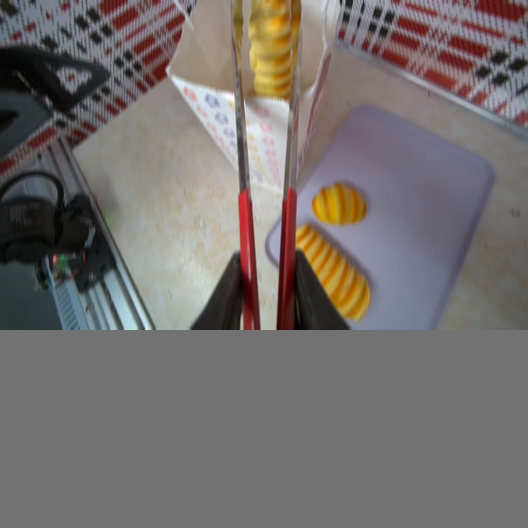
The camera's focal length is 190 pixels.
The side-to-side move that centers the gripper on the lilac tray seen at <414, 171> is 28.6 cm right.
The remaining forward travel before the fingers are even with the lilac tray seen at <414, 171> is 24.6 cm.
